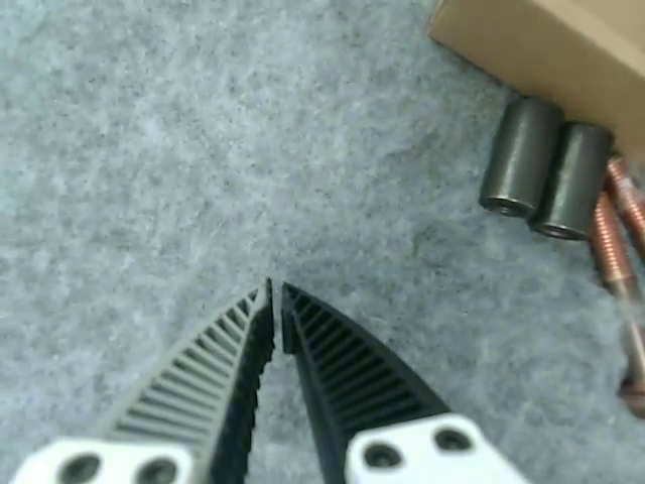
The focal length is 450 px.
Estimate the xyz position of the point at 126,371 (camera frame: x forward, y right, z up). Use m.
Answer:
(0.139, -0.059, -0.039)

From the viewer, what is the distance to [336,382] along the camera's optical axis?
94mm

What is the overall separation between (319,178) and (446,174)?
0.139ft

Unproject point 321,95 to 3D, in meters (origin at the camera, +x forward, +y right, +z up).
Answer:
(0.149, 0.000, 0.049)

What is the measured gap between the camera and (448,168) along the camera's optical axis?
0.15 metres

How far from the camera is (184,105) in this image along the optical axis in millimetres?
145

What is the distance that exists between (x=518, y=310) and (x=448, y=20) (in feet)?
0.31

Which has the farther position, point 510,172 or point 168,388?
point 510,172

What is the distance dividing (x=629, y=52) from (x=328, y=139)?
0.09m

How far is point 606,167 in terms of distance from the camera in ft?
0.48

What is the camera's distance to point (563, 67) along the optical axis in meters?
0.13

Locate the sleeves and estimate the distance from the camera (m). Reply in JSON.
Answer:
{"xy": [544, 166], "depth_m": 0.142}

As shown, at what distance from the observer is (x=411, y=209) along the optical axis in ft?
0.49

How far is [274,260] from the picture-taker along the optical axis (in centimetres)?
14.5

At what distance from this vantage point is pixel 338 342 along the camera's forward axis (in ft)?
0.35

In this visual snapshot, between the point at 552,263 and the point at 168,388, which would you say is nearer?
the point at 168,388

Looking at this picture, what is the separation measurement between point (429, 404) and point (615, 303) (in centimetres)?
10.4
